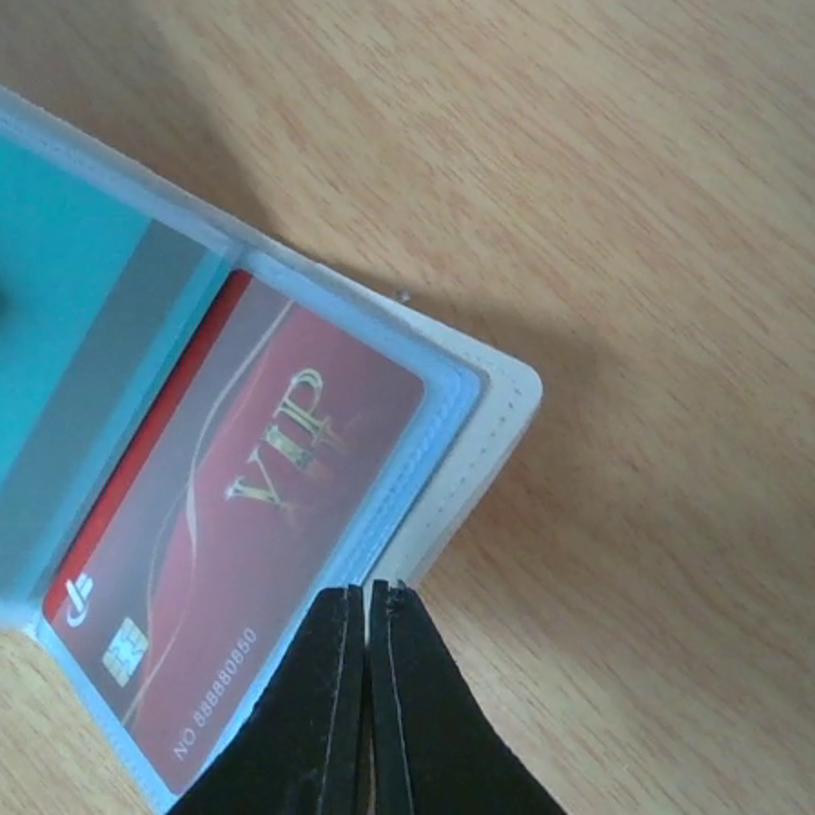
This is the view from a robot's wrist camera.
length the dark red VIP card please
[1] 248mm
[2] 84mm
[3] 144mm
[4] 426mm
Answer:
2
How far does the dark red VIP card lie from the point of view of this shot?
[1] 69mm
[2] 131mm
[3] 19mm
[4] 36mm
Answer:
2
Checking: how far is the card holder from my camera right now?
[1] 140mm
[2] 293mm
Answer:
1
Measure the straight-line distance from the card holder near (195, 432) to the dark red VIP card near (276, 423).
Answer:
20mm.
